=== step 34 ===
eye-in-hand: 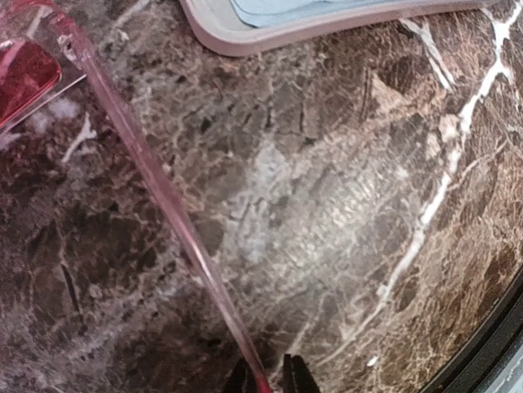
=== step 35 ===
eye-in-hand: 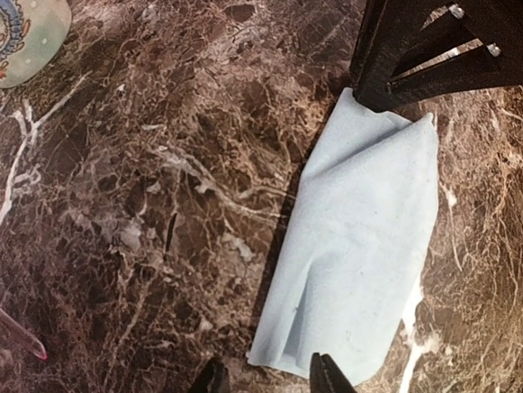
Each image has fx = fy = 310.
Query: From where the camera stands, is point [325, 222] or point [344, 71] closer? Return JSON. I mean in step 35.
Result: {"answer": "point [325, 222]"}
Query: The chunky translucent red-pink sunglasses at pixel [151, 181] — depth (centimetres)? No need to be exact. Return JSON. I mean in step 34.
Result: {"answer_cm": 9}
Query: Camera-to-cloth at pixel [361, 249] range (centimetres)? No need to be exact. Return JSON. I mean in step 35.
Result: {"answer_cm": 13}
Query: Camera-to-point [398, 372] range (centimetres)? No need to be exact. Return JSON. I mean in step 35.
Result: {"answer_cm": 12}
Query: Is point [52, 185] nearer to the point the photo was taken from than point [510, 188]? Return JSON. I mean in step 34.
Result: {"answer": true}
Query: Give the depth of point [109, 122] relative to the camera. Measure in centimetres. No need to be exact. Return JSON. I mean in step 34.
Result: {"answer_cm": 9}
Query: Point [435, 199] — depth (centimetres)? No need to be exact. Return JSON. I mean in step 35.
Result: {"answer_cm": 13}
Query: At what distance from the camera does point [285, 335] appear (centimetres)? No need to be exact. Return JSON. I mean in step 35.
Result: {"answer_cm": 12}
